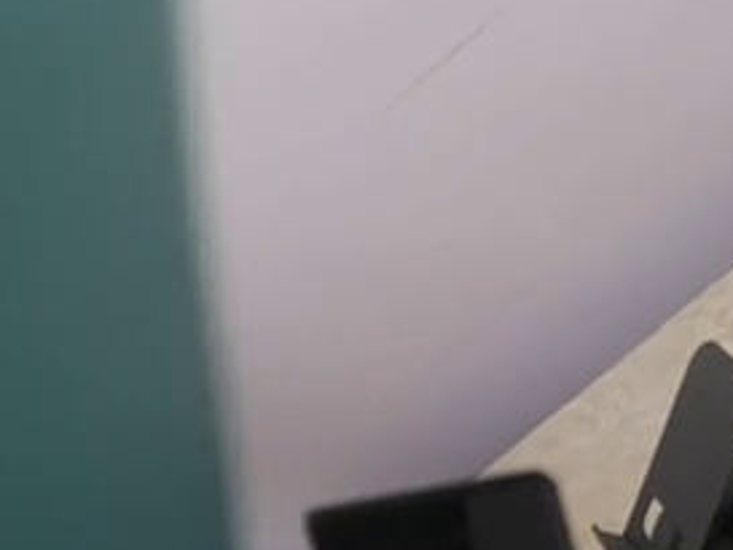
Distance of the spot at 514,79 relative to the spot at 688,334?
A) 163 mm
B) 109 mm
A
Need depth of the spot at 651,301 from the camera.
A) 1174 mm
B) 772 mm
B
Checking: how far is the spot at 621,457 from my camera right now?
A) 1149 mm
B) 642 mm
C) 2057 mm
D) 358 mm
B
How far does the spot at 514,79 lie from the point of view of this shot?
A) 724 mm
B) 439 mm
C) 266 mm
A
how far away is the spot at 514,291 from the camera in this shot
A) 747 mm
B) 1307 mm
A
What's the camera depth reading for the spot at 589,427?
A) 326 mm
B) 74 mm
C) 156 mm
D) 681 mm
D
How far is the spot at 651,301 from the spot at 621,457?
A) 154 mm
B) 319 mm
A
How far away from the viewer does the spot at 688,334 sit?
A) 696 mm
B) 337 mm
A
